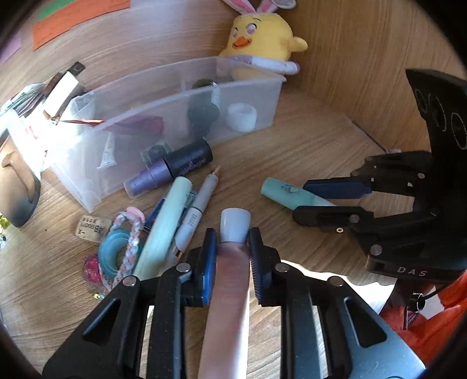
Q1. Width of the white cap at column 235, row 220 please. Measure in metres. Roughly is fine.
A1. Around 0.02 m, I'd say.

